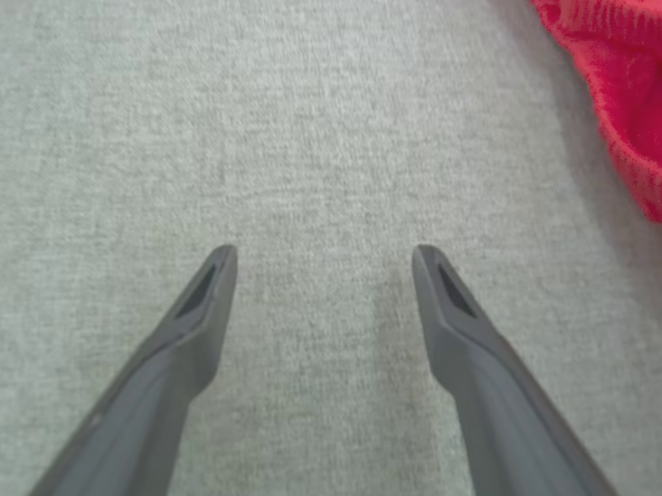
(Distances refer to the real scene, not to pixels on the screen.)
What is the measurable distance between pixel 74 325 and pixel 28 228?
28mm

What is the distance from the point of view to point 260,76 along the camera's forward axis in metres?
0.129

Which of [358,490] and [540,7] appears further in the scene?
[540,7]

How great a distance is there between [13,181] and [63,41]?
5.0cm

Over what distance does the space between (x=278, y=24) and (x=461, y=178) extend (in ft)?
0.251

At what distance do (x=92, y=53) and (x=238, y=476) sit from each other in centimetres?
12.3

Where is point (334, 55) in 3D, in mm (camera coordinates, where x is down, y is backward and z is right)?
(-61, -135, 1)

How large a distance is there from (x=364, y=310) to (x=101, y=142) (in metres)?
0.083

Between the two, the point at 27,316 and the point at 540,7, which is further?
the point at 540,7

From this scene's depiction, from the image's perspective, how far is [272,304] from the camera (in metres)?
0.109

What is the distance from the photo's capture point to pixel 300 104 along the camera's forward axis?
12.7cm

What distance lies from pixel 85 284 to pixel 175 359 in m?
0.043

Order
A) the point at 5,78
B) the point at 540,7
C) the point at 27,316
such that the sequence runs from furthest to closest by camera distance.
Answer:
the point at 540,7
the point at 5,78
the point at 27,316

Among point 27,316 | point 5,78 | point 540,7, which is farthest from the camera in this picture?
point 540,7

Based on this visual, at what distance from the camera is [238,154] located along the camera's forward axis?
0.119 m

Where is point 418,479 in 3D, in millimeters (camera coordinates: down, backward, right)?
(52, -102, 19)

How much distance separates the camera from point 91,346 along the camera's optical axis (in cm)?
10.0

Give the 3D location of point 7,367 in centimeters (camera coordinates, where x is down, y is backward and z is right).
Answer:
(2.6, -9.6, -7.1)

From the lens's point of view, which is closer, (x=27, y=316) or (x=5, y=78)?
(x=27, y=316)

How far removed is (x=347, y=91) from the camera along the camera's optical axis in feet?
0.428

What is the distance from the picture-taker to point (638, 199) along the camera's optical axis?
12.5cm

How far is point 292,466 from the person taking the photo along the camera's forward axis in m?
0.099

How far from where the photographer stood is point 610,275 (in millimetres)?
120
